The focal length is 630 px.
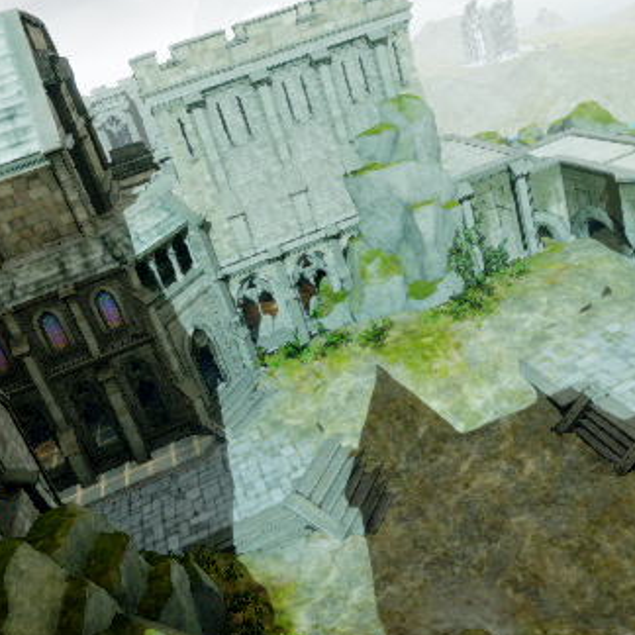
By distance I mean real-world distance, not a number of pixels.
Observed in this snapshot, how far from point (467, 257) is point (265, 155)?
12.1 meters

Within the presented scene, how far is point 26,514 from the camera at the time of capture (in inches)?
805

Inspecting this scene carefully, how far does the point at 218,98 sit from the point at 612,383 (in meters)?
21.3

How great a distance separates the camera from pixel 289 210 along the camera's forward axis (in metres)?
31.9

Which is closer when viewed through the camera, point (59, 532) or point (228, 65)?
point (59, 532)

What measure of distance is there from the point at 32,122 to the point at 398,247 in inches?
737

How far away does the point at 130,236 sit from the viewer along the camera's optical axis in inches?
1094

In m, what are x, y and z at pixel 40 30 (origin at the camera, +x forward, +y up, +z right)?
(34.13, 16.82, -16.21)

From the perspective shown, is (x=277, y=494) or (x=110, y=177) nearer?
(x=277, y=494)

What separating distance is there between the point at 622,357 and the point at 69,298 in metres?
23.6

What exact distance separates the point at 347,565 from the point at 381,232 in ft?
53.3

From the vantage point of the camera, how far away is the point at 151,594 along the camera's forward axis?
60.0 feet

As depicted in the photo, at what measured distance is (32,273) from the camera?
26.5 metres

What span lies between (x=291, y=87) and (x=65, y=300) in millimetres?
14613

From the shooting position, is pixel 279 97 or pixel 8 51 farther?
pixel 279 97

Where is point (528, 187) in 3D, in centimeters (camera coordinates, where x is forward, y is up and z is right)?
(3516, 755, 1184)

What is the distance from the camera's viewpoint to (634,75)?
7675 cm

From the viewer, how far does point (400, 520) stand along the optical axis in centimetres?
2470

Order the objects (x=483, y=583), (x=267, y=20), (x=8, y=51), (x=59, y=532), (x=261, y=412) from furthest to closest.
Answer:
1. (x=261, y=412)
2. (x=267, y=20)
3. (x=8, y=51)
4. (x=483, y=583)
5. (x=59, y=532)

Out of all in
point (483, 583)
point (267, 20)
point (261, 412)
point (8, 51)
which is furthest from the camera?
point (261, 412)

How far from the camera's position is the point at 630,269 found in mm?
32844

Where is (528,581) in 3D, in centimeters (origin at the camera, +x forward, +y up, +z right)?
(2164, -822, 669)

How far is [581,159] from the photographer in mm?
34227
